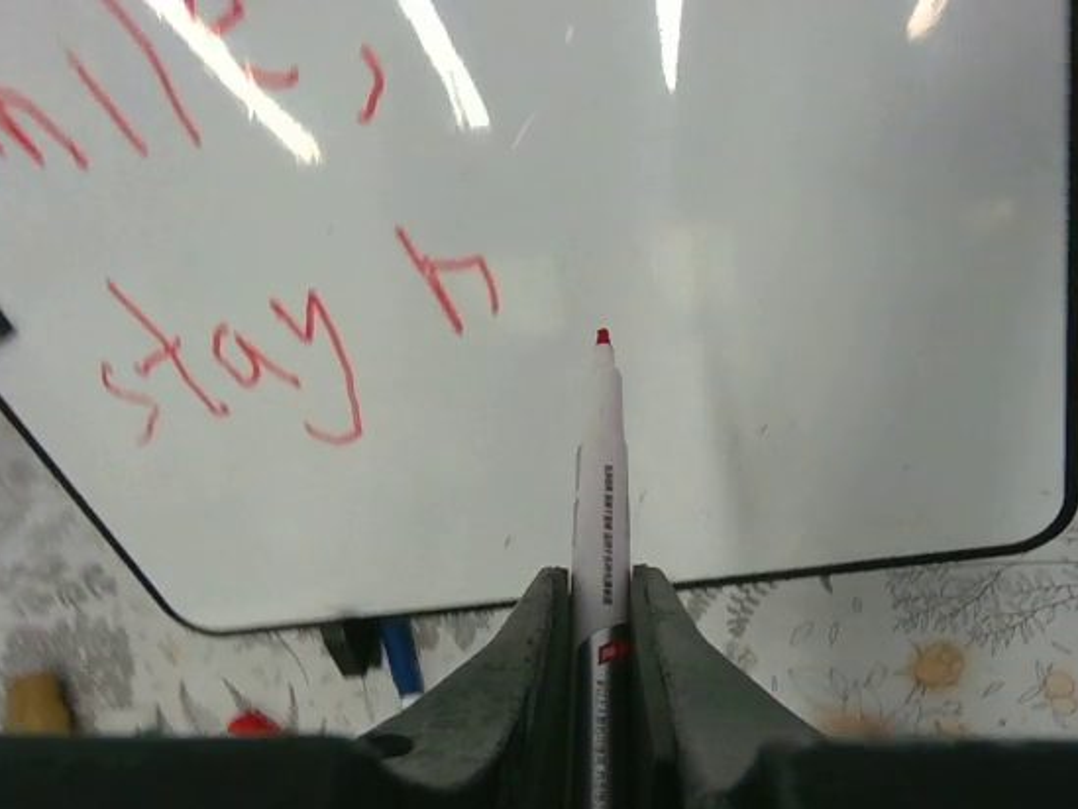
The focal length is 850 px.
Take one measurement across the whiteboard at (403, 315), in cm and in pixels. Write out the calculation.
True size ≈ 39.2 cm
Edges: (8, 315), (1075, 315)
Size in pixels = 1075 - 8 = 1067 px
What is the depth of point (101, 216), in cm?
29.6
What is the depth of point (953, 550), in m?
0.347
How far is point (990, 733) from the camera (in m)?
0.333
